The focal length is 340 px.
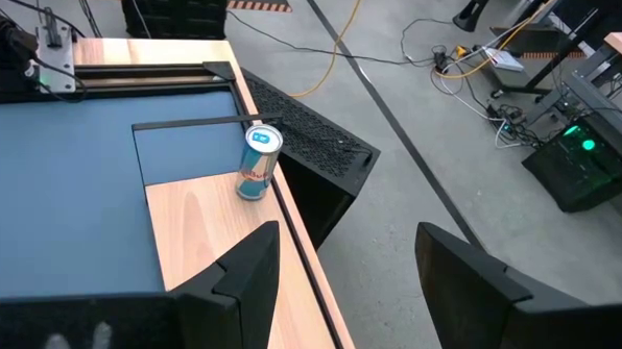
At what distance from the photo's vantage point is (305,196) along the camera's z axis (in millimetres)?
1159

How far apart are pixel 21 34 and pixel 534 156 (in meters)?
2.72

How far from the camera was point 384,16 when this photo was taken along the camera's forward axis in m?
3.07

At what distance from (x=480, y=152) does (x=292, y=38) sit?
156.3 centimetres

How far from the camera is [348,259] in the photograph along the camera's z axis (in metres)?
1.55

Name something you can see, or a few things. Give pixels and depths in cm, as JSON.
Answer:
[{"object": "grey floor", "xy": [423, 126], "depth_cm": 230.5}, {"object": "black perforated panel", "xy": [313, 147], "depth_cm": 111.6}, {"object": "green light", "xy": [588, 145], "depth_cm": 206.8}, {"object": "light-wood shelf", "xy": [209, 241], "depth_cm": 50.9}, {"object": "blue bench", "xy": [57, 199], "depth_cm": 52.5}]

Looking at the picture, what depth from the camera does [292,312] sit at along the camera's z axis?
0.48 metres

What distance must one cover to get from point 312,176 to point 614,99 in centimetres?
276.1

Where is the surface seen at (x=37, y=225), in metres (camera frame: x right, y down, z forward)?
(-0.395, 0.074, 0.496)

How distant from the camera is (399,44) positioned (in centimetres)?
286.0

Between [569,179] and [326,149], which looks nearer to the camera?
[326,149]

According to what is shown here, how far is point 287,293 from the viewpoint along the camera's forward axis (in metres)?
0.50

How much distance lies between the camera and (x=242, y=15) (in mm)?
2434

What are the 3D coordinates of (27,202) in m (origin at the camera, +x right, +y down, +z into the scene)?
(-0.420, 0.042, 0.510)

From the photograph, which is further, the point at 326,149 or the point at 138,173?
the point at 326,149

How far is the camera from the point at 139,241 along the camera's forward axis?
1.712 ft

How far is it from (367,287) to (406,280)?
208mm

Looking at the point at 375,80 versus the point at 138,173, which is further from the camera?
the point at 375,80
